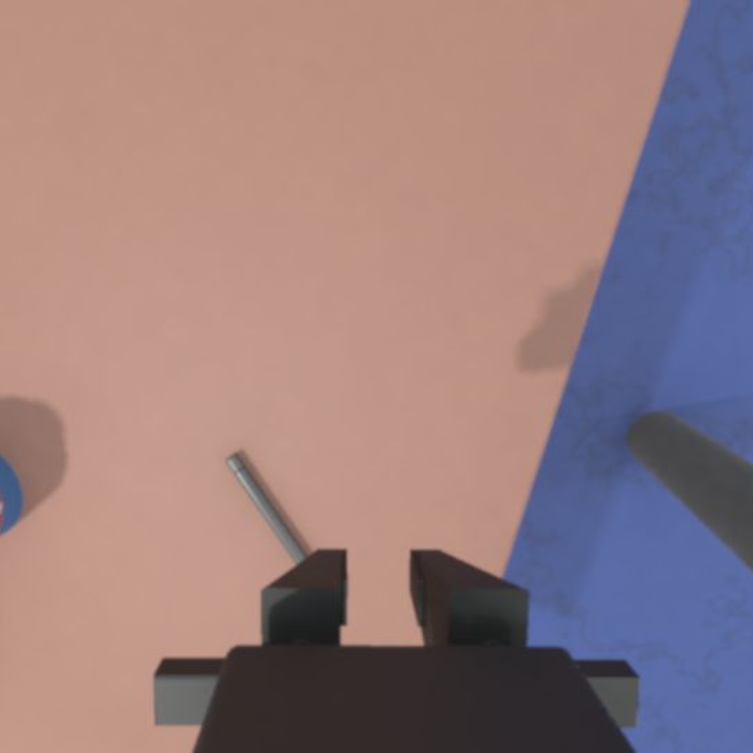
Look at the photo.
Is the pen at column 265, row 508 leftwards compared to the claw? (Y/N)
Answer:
Y.
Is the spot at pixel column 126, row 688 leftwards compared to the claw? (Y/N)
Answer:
Y.
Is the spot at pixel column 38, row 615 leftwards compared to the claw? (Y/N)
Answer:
Y.
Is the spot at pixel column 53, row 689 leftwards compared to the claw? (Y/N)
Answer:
Y.
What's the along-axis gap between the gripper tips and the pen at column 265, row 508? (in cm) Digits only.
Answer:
12.7
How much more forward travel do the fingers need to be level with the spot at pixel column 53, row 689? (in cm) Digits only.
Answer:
17.4
